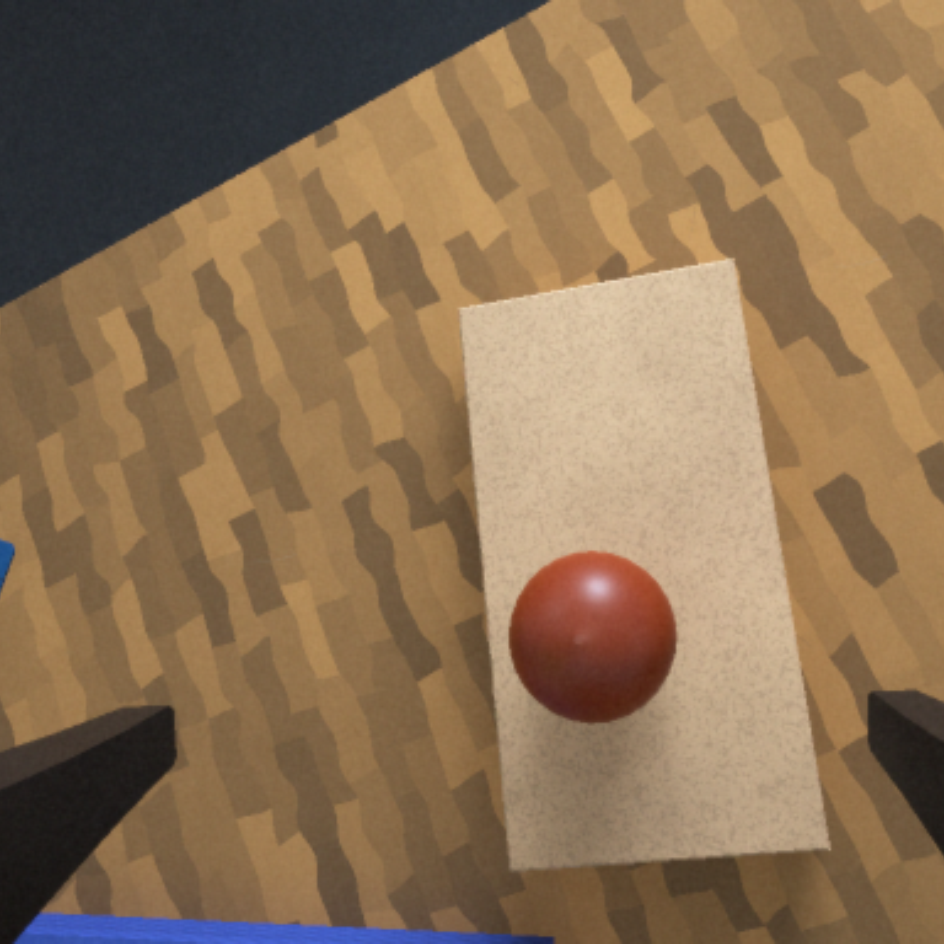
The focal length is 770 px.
the ball near <593, 637> separation from fingertips (inches): 1.7
three-part end effector move to pixel <753, 288> (inches): right 2.4, then up 3.4, then forward 4.6
fingertip plane to the box near <677, 495> (inches): 3.4
fingertip move to pixel <903, 802> (L/R, U/D, F/B) (inches): right 3.7, then down 2.1, then forward 3.0
pixel <301, 674> camera distance (inches): 9.3
gripper line to the box near <677, 495>, vertical (wrist cam) (inches): up 1.1
the box near <677, 495> horizontal side vs hand: right
